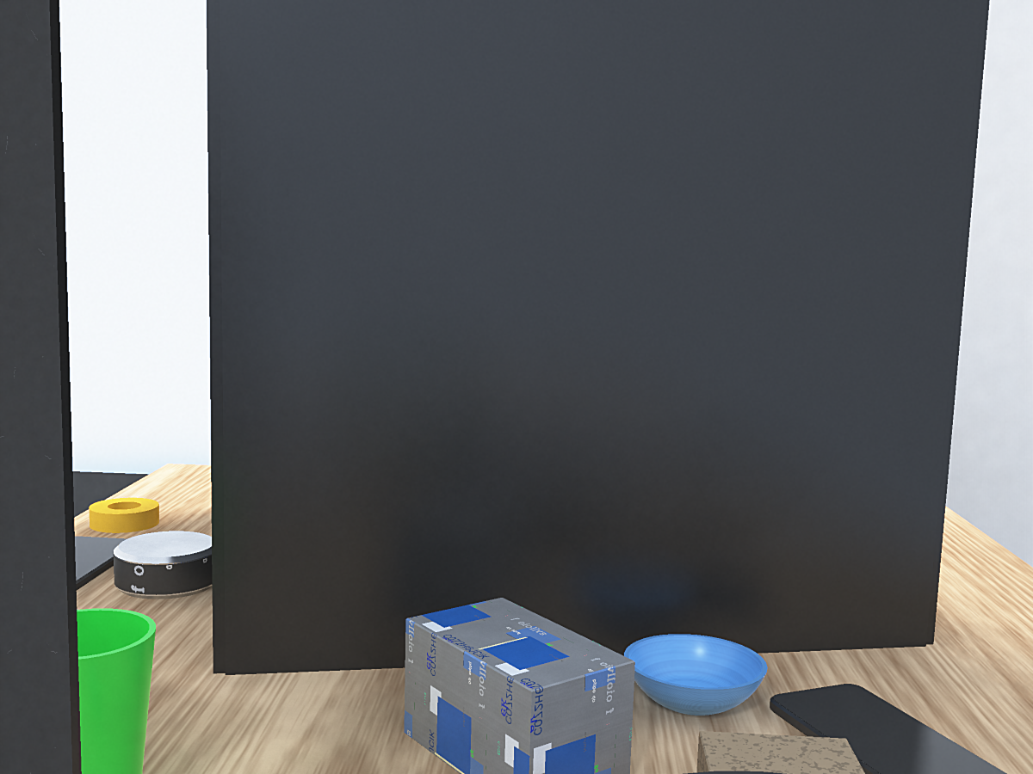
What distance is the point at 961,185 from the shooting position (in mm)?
772

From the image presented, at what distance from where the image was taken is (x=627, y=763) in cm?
59.5

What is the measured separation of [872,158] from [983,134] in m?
2.81

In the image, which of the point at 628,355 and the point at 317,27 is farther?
the point at 628,355

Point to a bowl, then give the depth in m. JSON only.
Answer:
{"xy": [696, 670], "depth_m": 0.739}

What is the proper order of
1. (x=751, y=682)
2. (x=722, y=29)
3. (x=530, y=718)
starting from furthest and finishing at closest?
(x=722, y=29) → (x=751, y=682) → (x=530, y=718)

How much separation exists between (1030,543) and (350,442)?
119.90 inches

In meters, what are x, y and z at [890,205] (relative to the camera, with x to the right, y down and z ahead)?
(0.264, -0.129, 0.764)

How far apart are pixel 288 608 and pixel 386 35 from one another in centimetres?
38.3

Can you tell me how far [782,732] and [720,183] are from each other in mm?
361

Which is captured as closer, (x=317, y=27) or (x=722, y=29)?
(x=317, y=27)

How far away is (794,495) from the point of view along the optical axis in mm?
784

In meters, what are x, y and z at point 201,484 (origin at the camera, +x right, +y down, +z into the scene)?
(-0.368, 0.114, 1.263)

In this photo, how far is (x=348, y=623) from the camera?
2.427 ft

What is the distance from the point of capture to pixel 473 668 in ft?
1.93

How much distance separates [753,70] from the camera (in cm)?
73.3

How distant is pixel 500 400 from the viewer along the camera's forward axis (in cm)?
73.6

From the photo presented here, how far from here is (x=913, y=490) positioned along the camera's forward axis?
800 millimetres
